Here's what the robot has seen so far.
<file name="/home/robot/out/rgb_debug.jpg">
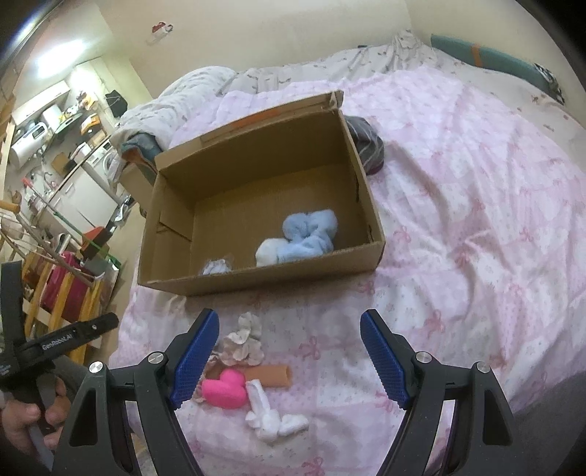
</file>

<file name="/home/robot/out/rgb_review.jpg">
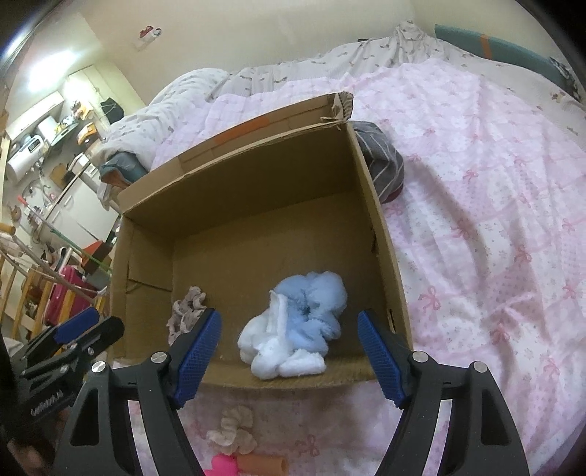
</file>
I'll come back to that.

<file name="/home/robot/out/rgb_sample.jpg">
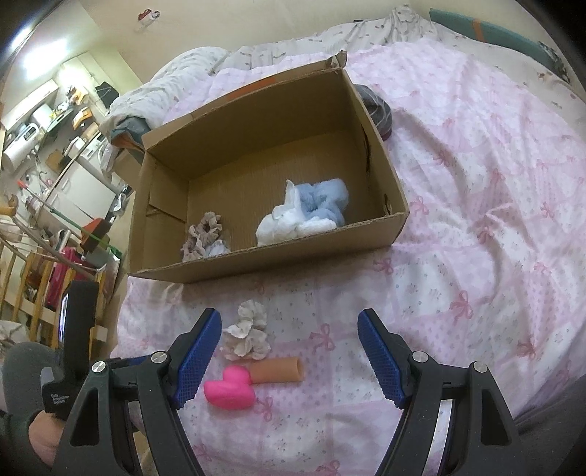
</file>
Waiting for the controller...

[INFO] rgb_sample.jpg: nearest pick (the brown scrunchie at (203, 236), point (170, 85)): the brown scrunchie at (203, 236)
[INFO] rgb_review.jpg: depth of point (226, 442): 0.134m
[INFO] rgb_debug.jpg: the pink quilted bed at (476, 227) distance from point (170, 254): 0.422m
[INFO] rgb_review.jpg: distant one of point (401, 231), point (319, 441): point (401, 231)
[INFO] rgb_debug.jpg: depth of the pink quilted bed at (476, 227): 0.210m
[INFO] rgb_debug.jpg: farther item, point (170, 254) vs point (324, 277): point (170, 254)
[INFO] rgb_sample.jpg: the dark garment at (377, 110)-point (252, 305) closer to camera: point (252, 305)
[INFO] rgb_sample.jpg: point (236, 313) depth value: 0.229m
